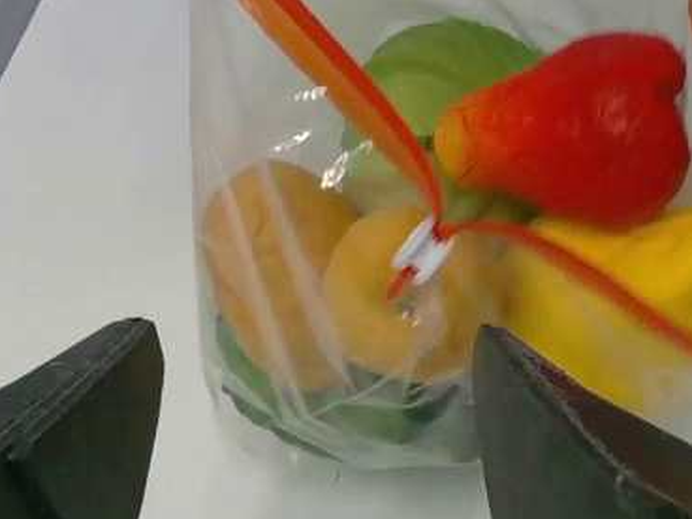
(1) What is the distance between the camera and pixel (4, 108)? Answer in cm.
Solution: Roughly 66.7 centimetres from the viewpoint.
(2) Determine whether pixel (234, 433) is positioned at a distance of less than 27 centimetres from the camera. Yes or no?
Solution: no
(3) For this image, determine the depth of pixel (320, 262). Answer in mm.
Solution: 268 millimetres.
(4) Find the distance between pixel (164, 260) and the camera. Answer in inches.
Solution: 21.0 inches from the camera.
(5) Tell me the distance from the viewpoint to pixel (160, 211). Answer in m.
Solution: Estimated at 0.554 metres.
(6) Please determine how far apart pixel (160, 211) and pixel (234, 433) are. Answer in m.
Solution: ~0.175 metres
